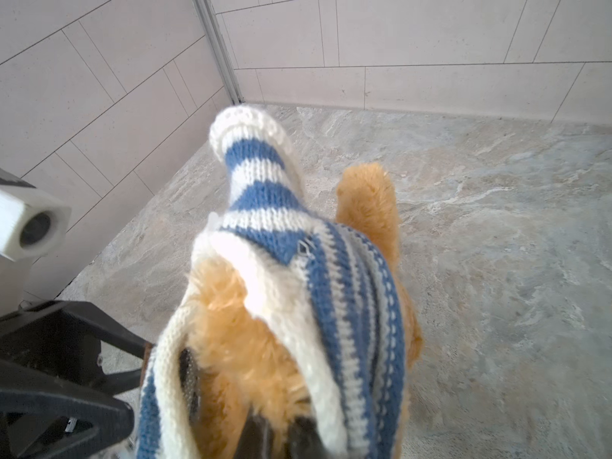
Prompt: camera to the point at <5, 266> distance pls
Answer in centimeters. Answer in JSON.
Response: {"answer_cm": 12.1}

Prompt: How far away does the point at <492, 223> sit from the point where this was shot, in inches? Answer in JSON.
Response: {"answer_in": 15.8}

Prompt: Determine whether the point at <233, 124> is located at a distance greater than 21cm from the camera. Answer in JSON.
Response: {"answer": false}

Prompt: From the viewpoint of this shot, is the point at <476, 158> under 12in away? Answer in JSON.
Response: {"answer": false}

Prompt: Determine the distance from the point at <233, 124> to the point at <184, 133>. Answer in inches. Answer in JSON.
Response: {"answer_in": 28.3}

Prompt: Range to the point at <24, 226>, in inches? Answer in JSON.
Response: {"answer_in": 4.5}

